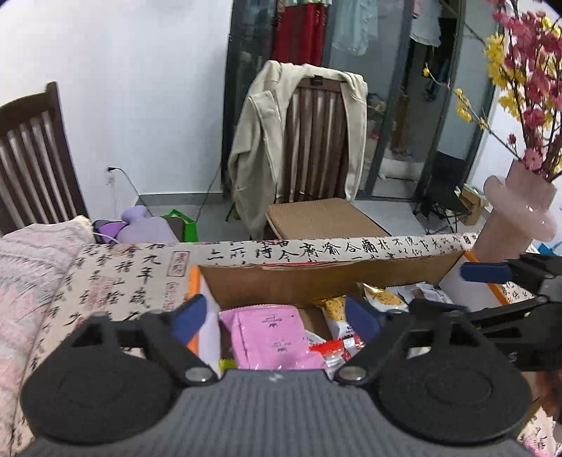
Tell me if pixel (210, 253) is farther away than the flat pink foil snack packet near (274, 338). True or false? true
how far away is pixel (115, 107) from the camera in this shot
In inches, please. It's about 38.9 inches away.
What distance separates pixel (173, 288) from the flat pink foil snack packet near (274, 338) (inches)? About 5.1 inches apart.
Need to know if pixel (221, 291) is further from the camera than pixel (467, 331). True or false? true
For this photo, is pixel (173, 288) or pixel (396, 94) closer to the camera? Should be pixel (173, 288).
